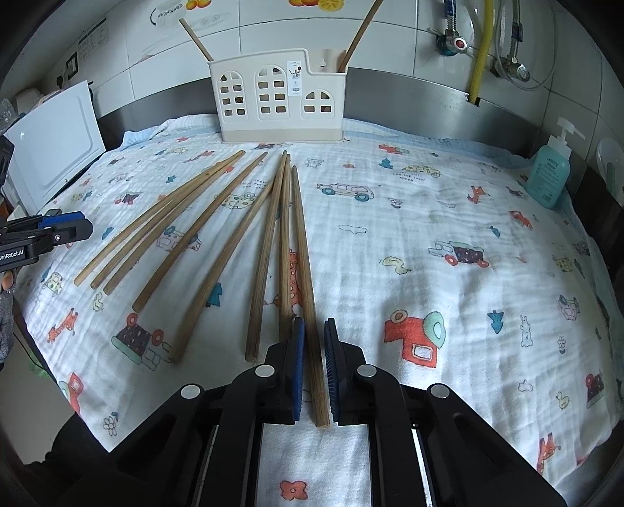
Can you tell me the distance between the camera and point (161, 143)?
1.227ft

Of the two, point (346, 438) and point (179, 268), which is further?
point (179, 268)

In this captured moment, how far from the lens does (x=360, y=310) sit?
0.137m

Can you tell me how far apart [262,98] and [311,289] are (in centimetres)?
27.9

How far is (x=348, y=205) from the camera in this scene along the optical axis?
206 millimetres

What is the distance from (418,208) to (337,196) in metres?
0.078

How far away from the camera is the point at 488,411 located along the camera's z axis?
0.285ft

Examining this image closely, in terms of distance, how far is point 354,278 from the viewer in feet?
0.503

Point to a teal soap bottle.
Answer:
(550,174)

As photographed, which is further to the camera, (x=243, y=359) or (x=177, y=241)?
(x=177, y=241)

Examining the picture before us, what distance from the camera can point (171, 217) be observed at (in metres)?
0.200

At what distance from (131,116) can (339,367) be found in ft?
2.358

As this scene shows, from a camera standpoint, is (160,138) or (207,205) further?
(160,138)

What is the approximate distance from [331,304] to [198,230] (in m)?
0.127

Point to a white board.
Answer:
(55, 144)

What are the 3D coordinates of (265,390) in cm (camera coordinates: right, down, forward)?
(-1.5, 3.9, 6.7)

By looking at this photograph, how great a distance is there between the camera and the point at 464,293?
0.140 meters

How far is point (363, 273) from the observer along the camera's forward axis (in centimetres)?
15.6

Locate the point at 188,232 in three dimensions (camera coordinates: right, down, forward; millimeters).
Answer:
(-103, -28, 181)
